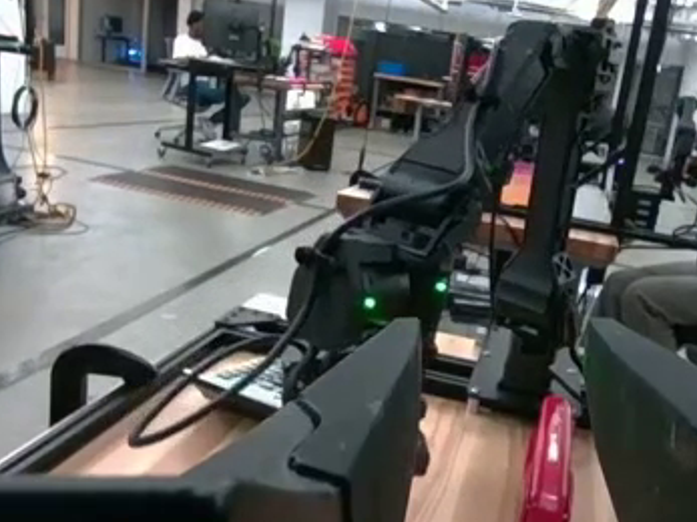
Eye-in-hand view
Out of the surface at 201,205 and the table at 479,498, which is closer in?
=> The table at 479,498.
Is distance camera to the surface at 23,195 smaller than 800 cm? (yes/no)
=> Yes.
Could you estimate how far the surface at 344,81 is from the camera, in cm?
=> About 560.7 cm.
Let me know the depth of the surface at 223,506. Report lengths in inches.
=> About 1.4 in.
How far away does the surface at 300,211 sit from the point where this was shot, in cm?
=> About 508.4 cm.
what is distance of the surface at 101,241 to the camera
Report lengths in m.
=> About 3.975 m.
